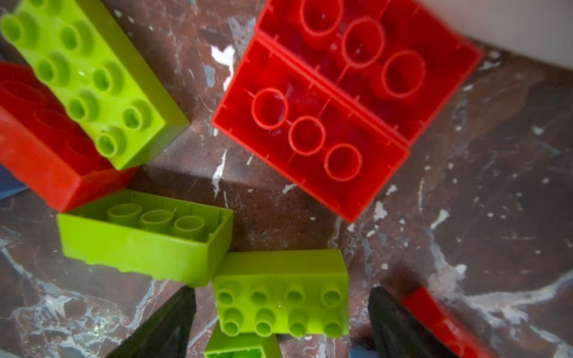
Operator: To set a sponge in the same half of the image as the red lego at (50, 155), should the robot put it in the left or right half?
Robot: Left.
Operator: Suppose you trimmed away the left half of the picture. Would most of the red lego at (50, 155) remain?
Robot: No.
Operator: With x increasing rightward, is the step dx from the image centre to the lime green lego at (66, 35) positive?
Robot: No.
